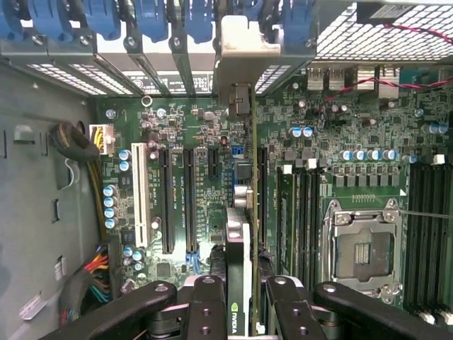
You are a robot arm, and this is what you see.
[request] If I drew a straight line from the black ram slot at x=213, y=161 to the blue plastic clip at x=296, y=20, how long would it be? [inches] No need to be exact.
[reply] 5
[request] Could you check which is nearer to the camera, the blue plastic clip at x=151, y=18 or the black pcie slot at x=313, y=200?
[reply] blue plastic clip
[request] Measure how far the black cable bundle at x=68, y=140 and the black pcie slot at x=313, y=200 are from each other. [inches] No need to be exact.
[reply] 8
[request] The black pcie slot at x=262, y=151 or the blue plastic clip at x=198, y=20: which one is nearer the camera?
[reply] blue plastic clip
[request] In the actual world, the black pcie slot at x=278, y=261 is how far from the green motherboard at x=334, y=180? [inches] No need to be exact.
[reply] 3
